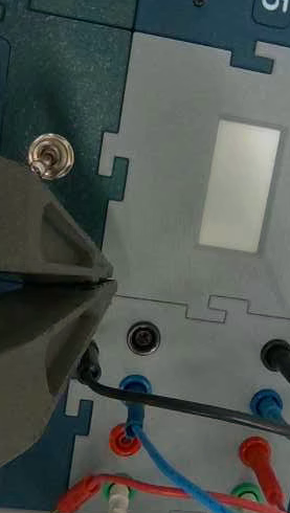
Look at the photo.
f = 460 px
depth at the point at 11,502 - 19 centimetres.
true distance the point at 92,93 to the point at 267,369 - 13 centimetres.
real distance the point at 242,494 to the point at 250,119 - 15 centimetres.
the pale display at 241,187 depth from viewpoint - 17 centimetres.
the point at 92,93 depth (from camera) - 16 centimetres.
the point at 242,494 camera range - 19 centimetres.
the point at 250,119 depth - 17 centimetres.
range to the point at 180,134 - 17 centimetres.
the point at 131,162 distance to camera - 17 centimetres.
